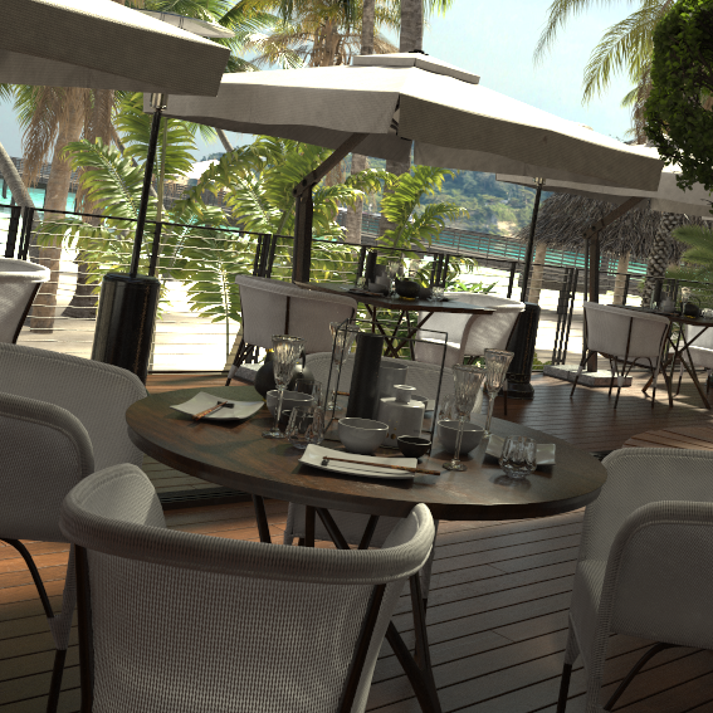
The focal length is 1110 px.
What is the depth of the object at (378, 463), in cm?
236.3
